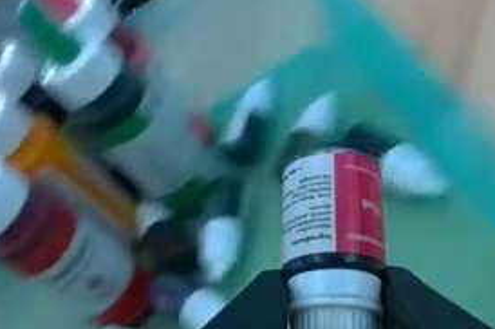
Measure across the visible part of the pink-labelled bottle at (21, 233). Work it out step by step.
Physical size ≈ 3.1 cm
Edges: (4, 262), (50, 189)
Size in pixels = sqrt((50 - 4)^2 + (262 - 189)^2) = 86 px
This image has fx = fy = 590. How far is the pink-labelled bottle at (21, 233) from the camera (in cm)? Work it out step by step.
Distance = focal length * physical size / size in pixels = 590 * 3.1 / 86 = 21.3 cm
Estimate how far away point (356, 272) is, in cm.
9.7
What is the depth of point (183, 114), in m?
0.27
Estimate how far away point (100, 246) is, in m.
0.24
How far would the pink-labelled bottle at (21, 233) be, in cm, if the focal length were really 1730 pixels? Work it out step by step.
Distance = focal length * physical size / size in pixels = 1730 * 3.1 / 86 = 62.4 cm
